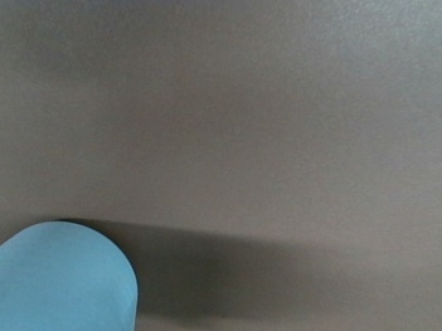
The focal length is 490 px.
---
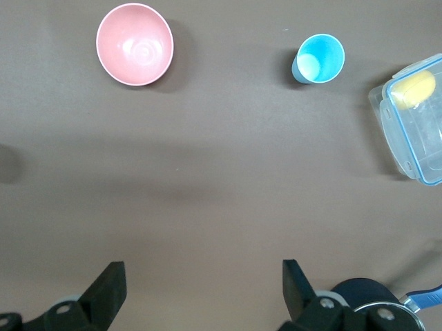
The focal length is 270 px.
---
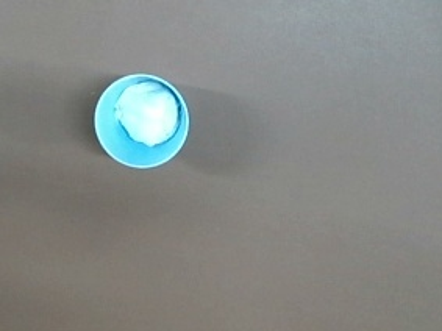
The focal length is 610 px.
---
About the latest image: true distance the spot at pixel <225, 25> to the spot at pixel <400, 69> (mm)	165
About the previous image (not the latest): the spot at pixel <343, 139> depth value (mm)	536
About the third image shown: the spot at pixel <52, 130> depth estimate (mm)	577
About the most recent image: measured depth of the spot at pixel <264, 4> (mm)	554
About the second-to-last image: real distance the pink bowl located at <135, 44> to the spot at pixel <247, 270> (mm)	519
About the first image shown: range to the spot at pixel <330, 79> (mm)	167
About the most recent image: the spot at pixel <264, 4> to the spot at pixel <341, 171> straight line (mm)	173
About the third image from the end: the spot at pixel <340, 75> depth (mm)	166
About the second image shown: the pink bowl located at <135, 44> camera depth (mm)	508
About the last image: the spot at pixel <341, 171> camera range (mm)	587
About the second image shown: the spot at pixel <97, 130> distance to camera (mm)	547
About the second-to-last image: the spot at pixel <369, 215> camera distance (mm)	561
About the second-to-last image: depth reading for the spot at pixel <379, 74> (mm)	513
